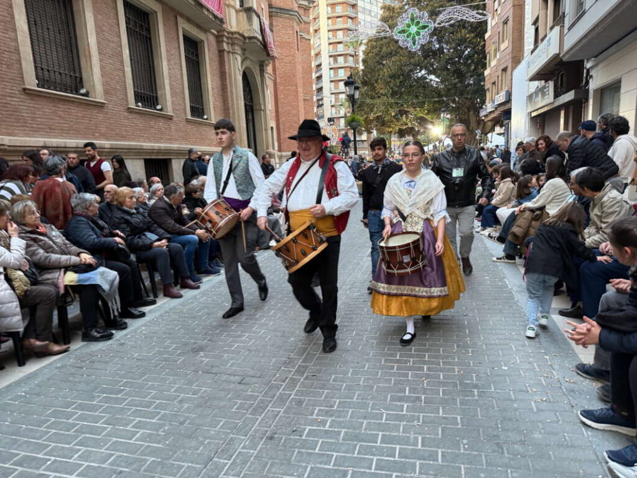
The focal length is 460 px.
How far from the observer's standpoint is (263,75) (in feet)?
78.0

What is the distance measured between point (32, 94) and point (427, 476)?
9549 millimetres

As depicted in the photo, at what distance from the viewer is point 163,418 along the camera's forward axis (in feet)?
10.6

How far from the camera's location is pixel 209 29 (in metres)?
17.7

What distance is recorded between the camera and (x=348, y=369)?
3.87 meters

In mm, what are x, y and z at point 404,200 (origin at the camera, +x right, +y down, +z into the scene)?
(865, -387, 4617)

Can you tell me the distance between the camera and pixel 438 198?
4.51m

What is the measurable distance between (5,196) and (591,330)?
6.17m

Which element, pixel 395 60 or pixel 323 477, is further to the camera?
pixel 395 60

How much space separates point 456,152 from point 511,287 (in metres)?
1.94

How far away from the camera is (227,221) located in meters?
5.07

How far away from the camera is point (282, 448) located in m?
2.85

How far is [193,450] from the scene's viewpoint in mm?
2861

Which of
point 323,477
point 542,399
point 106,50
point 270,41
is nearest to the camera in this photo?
point 323,477

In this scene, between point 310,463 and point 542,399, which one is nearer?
point 310,463

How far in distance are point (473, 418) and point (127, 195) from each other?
5.14m

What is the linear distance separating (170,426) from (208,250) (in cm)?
485

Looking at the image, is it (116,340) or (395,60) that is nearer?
(116,340)

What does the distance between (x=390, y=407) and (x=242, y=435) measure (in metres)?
1.04

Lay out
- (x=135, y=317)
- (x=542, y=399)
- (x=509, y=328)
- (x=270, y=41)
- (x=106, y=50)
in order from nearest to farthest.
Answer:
(x=542, y=399), (x=509, y=328), (x=135, y=317), (x=106, y=50), (x=270, y=41)

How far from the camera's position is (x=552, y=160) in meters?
6.16

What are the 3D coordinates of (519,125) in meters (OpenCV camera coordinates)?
(11.35, -6.40, 25.75)

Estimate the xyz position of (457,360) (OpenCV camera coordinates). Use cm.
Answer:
(120, 105, 394)
